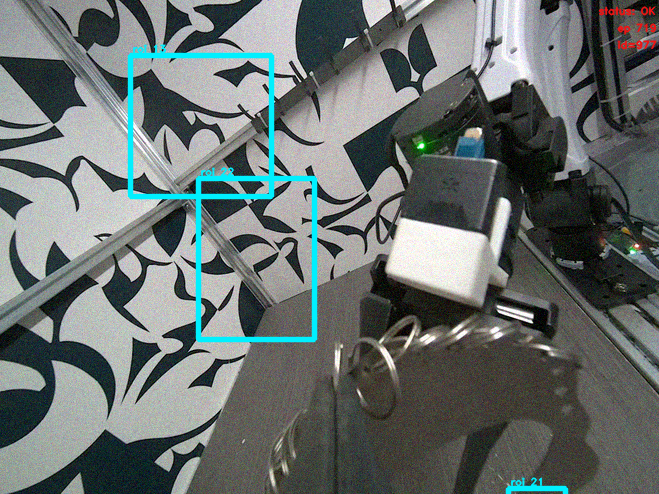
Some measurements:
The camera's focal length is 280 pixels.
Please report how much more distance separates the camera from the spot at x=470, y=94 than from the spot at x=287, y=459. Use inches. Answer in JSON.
{"estimate_in": 3.1}
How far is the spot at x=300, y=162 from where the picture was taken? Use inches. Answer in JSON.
{"estimate_in": 29.1}
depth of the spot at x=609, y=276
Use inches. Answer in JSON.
{"estimate_in": 14.7}
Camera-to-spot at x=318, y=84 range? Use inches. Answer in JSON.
{"estimate_in": 24.4}
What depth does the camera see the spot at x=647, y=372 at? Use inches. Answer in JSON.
{"estimate_in": 11.6}
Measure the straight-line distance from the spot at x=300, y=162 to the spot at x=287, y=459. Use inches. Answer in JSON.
{"estimate_in": 27.9}
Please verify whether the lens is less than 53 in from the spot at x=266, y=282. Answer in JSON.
{"estimate": true}
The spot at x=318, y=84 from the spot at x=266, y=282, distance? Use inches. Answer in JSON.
{"estimate_in": 23.4}
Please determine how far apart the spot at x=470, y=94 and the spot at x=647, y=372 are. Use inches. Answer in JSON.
{"estimate_in": 14.0}
